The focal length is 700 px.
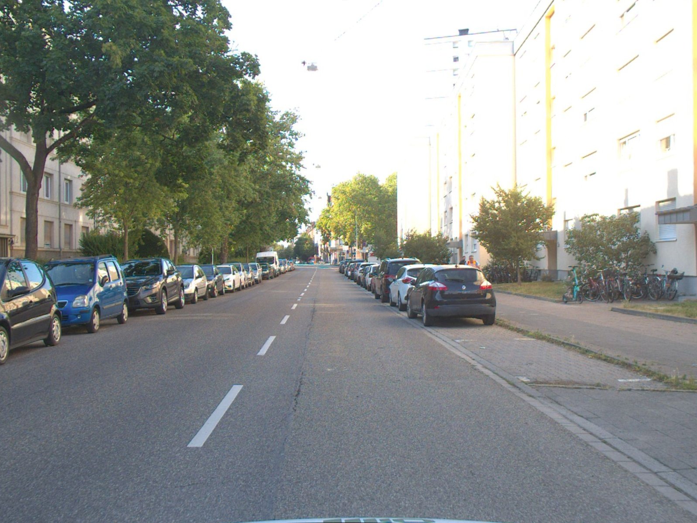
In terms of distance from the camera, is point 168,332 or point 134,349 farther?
point 168,332

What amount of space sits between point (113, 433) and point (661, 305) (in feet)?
56.8

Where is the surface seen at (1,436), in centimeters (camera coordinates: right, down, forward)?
(-299, 144, 604)

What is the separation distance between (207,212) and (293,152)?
31.5 m

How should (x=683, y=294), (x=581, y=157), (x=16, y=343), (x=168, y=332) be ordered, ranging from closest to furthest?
1. (x=16, y=343)
2. (x=168, y=332)
3. (x=683, y=294)
4. (x=581, y=157)

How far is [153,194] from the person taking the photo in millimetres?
34664

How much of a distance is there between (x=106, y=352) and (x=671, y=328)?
37.0 feet

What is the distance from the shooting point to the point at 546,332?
48.8 feet

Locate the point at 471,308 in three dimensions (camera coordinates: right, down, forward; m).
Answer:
(2.98, 1.09, 17.04)

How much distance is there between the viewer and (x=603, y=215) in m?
26.4

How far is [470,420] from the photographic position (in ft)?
22.8

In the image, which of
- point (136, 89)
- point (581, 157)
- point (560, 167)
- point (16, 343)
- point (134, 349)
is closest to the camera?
point (16, 343)

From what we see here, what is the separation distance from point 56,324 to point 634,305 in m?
15.0

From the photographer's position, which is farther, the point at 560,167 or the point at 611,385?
the point at 560,167

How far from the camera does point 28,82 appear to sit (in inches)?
742

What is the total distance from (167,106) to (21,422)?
13316 millimetres

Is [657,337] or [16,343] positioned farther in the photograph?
[657,337]

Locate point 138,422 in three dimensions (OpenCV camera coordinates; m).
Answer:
(-2.00, 1.46, 6.71)

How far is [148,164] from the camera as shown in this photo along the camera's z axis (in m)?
33.4

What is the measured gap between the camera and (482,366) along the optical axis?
10706 mm

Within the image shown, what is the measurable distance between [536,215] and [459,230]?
1029 inches

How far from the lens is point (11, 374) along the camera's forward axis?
953 centimetres

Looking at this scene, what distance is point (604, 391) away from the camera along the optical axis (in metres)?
8.40
